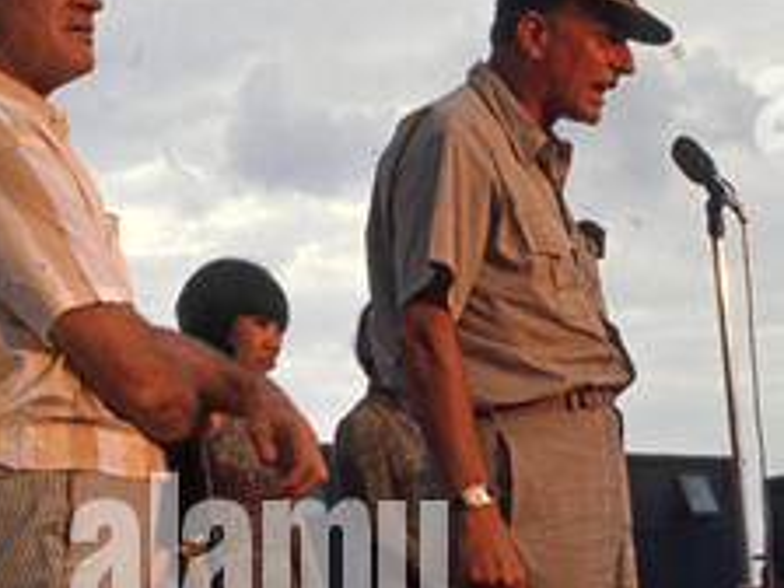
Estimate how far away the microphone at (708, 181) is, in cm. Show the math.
Edges: (670, 146), (744, 220)
Physical size across the line of sight ≈ 16.6 cm
Size in pixels = √((744 − 670)² + (220 − 146)²) = 105 px
Focal length ≈ 2170 px
Distance = focal length × physical size ÷ size in pixels = 2170 × 16.6 ÷ 105 = 343.1 cm
